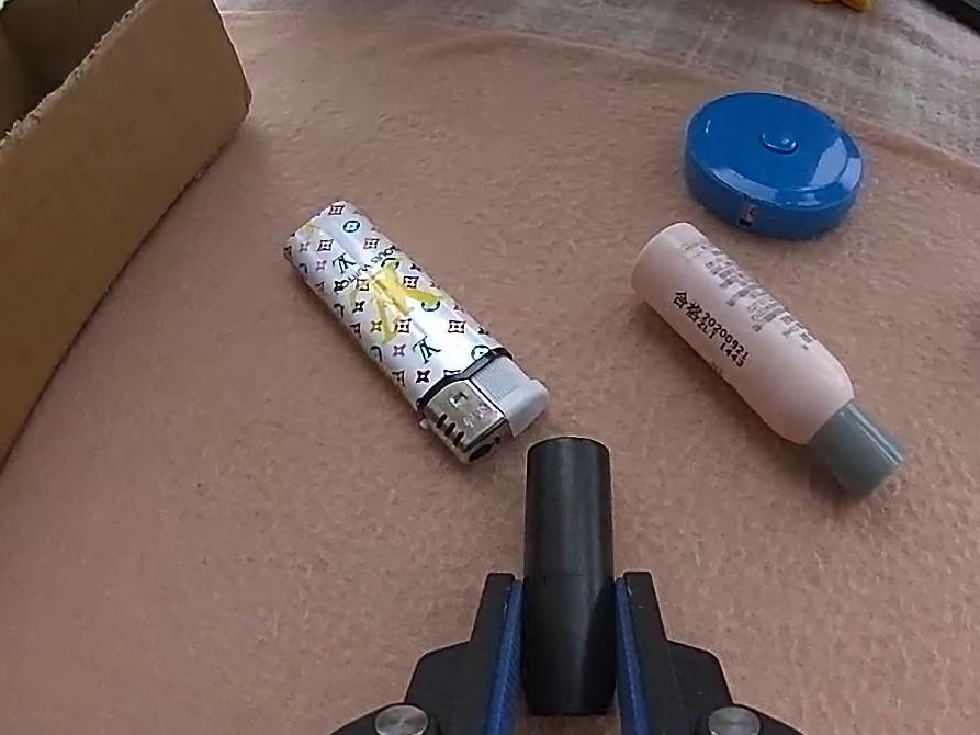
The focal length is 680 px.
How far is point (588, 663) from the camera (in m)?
0.111
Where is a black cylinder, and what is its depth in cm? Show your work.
Location: (564, 535)
Opposite edges: (569, 436), (569, 716)
Apparent size = 716 - 436 = 280 px
Real size ≈ 5.2 cm
Distance from the camera = focal length · real size / apparent size = 680 · 5.2 / 280 = 12.6 cm
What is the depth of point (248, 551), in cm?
13.6
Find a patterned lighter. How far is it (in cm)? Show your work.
Location: (404, 332)
Opposite edges: (376, 364), (447, 293)
Apparent size = √((447 - 376)² + (364 - 293)²) = 100 px
Real size ≈ 2.3 cm
Distance from the camera = focal length · real size / apparent size = 680 · 2.3 / 100 = 15.6 cm
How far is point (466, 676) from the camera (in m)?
0.090
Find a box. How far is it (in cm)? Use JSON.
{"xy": [15, 206], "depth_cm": 12.1}
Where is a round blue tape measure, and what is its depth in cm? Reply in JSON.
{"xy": [773, 159], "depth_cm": 16.3}
